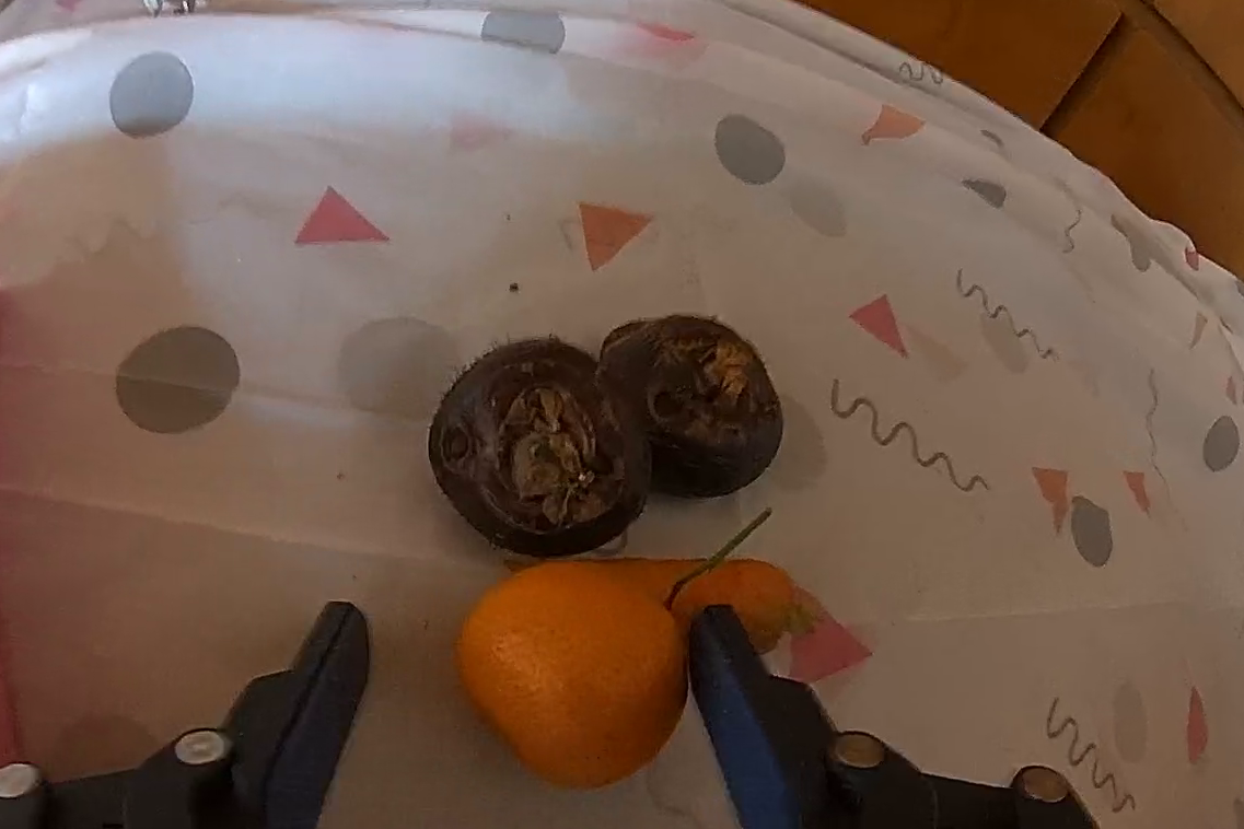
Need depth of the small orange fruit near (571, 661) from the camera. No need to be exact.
0.10 m
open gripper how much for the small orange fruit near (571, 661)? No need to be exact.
0.03 m
